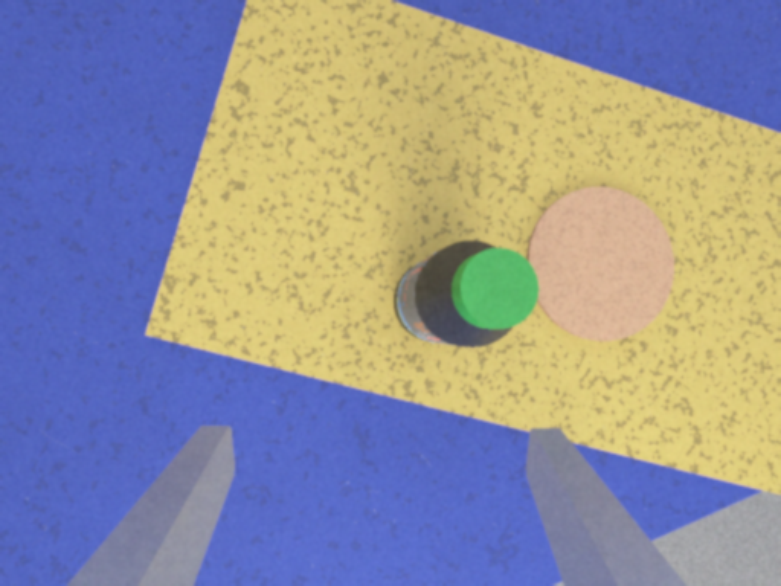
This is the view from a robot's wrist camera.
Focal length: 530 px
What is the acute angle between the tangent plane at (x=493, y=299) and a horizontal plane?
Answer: About 0°.
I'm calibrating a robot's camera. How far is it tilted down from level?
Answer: About 82°.
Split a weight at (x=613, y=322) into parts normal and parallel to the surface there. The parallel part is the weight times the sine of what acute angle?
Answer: About 0°.
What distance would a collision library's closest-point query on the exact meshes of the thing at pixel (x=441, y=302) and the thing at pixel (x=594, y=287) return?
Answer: About 3.7 centimeters.
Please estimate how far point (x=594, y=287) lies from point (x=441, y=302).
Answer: About 14.7 centimeters.
